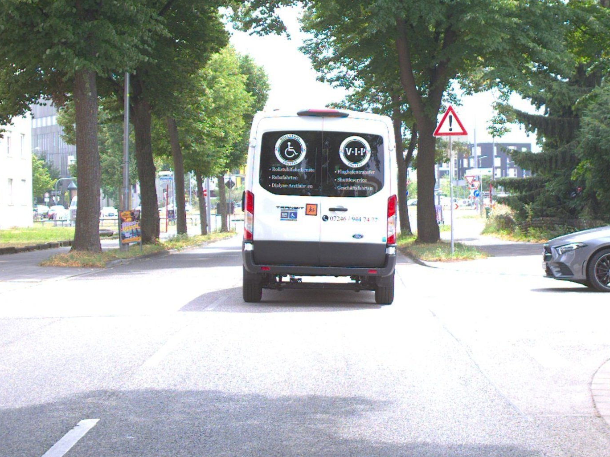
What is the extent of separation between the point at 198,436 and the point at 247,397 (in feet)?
5.89

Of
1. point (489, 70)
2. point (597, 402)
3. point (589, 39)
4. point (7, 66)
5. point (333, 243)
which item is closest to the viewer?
point (597, 402)

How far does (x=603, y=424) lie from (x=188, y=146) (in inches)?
1917

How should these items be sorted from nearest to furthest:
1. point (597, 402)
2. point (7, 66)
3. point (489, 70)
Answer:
point (597, 402) → point (7, 66) → point (489, 70)

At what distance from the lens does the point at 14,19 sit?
3298 cm

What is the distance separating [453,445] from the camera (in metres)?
9.14

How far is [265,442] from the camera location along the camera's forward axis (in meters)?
9.28

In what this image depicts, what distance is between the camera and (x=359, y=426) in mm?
9876

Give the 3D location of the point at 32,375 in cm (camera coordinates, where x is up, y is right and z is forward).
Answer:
(-120, -223, 1257)

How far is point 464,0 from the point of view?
145 feet

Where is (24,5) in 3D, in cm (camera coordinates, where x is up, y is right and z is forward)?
(475, -599, 3275)

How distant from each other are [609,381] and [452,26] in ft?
114

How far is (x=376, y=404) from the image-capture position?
1079cm

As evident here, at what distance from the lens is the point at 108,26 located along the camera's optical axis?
35.1 m

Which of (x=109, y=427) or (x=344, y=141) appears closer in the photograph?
(x=109, y=427)

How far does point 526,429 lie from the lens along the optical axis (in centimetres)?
977

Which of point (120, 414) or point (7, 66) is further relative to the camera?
point (7, 66)

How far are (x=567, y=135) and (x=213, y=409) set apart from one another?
2328 inches

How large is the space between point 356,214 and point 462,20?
24.4 m

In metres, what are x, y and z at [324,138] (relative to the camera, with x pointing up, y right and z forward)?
(1.11, 0.24, 18.87)

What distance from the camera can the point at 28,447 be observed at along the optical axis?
29.4ft

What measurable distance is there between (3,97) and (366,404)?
117 ft

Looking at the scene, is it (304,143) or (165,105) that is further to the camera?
(165,105)
